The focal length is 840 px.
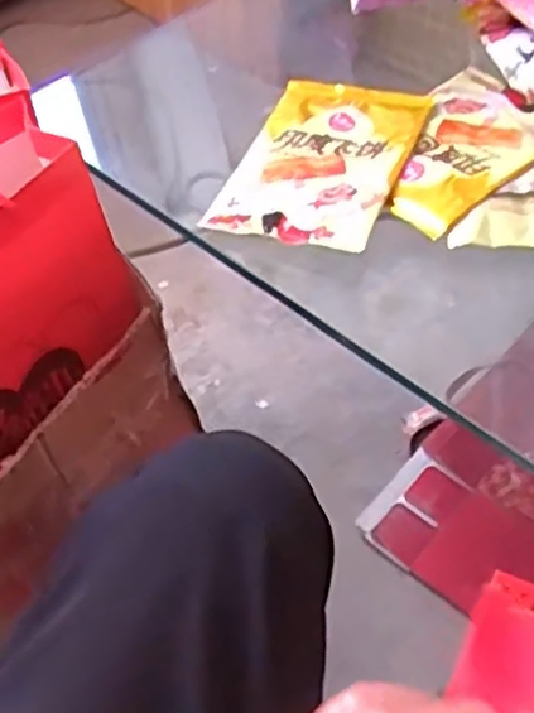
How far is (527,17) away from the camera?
532 millimetres

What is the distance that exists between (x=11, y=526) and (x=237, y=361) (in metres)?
0.591

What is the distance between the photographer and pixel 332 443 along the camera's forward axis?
3.129ft

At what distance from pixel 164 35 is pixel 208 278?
2.021ft

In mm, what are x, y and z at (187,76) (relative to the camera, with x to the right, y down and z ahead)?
(-147, -523, 1608)

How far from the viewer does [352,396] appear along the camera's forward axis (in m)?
0.989

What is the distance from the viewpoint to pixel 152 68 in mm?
1616

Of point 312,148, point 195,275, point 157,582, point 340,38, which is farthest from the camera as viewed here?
point 195,275

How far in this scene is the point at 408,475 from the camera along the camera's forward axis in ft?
2.948

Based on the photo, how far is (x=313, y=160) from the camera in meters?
0.527

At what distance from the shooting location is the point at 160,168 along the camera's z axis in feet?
5.935

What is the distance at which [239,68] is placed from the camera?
5.135ft

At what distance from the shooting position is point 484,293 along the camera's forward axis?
1034mm

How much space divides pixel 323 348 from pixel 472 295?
7.73 inches

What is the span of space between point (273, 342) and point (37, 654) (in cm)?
70.8

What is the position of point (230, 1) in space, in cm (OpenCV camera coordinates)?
(-6.0, -59.6, 144.6)

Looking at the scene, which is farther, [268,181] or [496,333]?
[496,333]

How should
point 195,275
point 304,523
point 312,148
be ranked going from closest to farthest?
point 304,523 < point 312,148 < point 195,275

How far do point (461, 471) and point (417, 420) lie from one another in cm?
8.0

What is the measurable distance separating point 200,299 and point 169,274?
5.8 centimetres

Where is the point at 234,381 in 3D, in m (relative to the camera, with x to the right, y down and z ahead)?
(-0.041, 0.032, 1.069)

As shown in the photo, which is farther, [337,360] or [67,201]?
[337,360]

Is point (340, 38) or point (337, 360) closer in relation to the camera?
point (340, 38)
